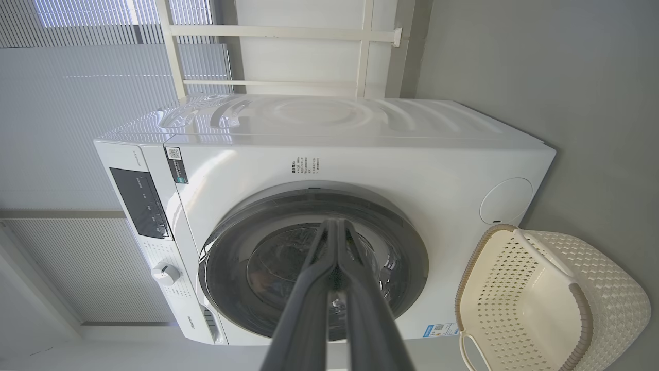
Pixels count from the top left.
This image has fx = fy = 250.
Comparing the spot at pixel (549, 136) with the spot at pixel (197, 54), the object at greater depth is the spot at pixel (197, 54).
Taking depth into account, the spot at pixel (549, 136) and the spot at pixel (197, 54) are 124 cm apart.
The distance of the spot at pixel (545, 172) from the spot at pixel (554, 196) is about 5 cm.
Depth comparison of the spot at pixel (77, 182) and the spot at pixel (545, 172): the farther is the spot at pixel (77, 182).
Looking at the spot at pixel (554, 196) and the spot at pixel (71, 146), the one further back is the spot at pixel (71, 146).
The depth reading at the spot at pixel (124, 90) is 111 cm.
